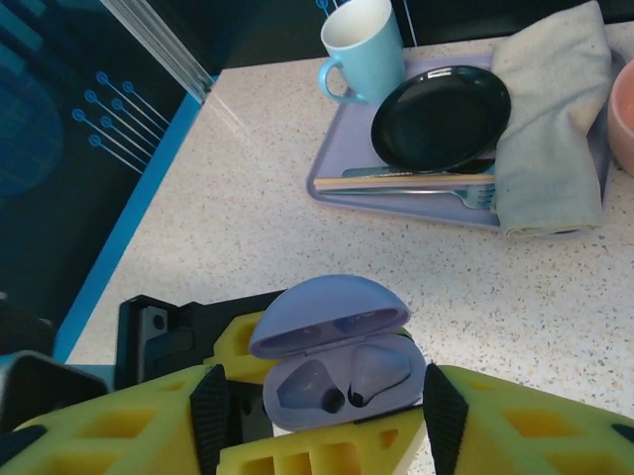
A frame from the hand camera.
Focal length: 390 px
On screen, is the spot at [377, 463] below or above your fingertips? Below
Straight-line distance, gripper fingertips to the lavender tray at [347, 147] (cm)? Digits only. 42.4
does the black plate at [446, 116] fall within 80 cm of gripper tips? Yes
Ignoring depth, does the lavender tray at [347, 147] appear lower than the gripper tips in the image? No
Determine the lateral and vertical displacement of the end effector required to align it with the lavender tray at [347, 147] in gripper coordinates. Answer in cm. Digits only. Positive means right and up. 3.3, -3.8
